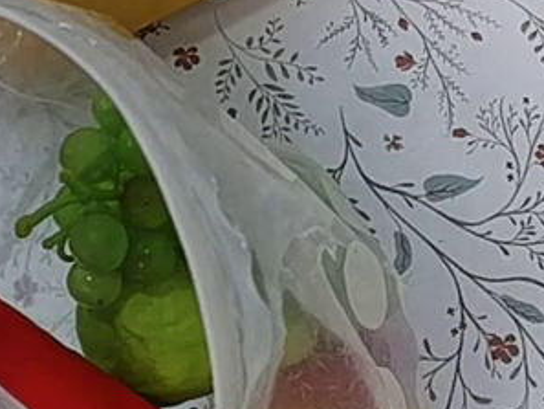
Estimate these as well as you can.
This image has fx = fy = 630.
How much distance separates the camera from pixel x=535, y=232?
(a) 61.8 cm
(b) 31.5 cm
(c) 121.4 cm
b
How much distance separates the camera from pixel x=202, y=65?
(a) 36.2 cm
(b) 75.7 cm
a
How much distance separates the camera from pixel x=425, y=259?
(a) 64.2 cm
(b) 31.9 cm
b
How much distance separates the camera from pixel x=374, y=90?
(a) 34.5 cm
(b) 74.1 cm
a
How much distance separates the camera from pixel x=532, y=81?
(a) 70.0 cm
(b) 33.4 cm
b
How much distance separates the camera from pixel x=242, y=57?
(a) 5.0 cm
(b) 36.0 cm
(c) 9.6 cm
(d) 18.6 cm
b
